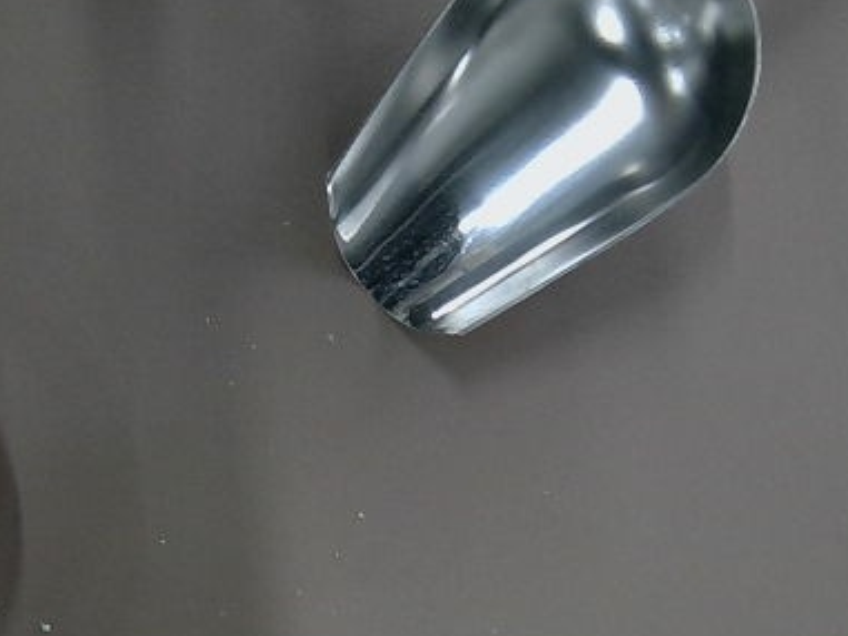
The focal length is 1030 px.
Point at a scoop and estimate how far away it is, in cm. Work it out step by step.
Pixel: (553, 123)
Edge pixels: (448, 4), (683, 195)
Apparent span = sqrt((683 - 448)^2 + (195 - 4)^2) = 303 px
True span ≈ 9.6 cm
Distance from the camera = focal length * true span / apparent span = 1030 * 9.6 / 303 = 32.6 cm
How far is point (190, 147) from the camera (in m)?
0.361
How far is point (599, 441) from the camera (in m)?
0.358
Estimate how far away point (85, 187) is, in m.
0.363
